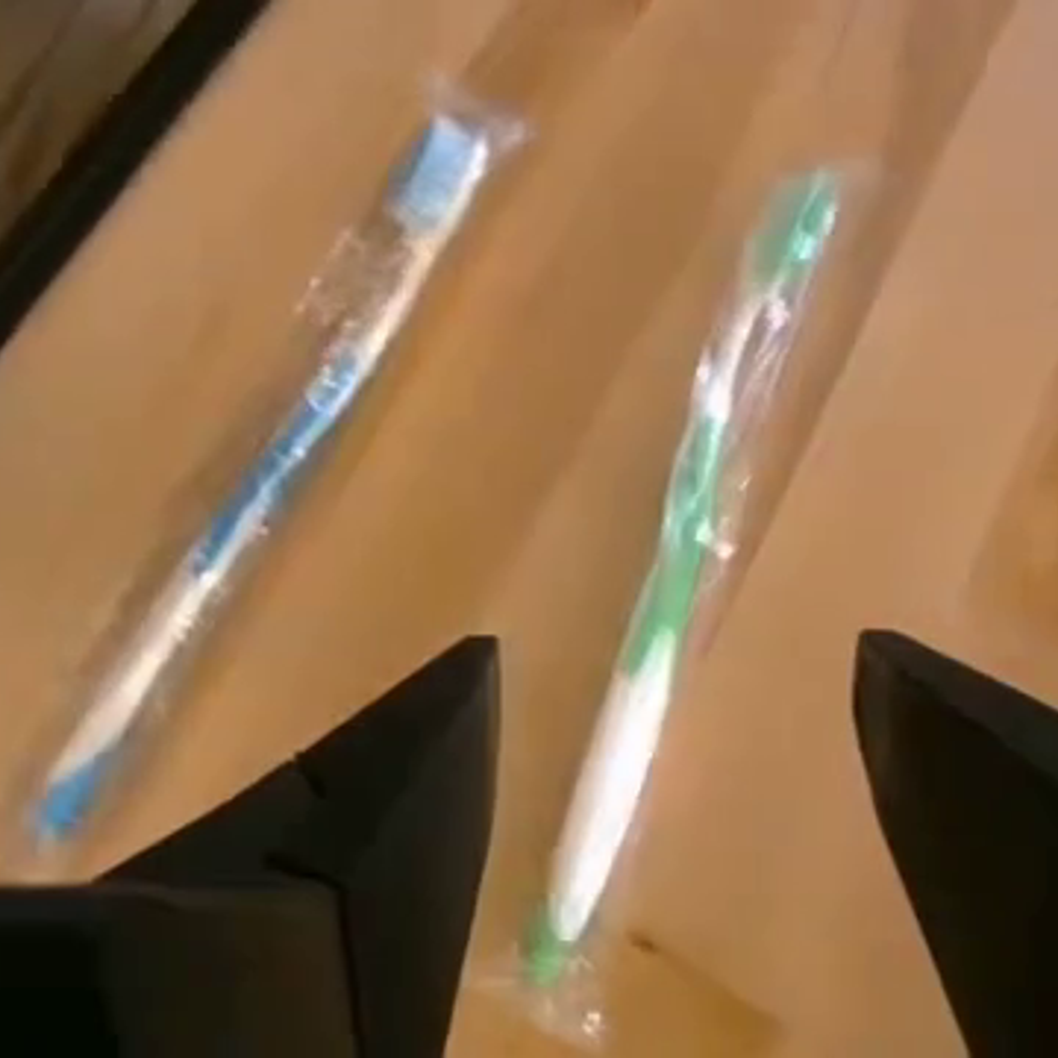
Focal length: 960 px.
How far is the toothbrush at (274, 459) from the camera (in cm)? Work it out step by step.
Physical size: about 19.0 cm
Endpoints: (46, 848), (471, 126)
Size in pixels = sqrt((471 - 46)^2 + (848 - 126)^2) = 838 px
Depth = focal length * physical size / size in pixels = 960 * 19.0 / 838 = 21.8 cm
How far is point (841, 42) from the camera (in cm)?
24.9
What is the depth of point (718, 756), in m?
0.193
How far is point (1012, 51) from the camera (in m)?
0.245
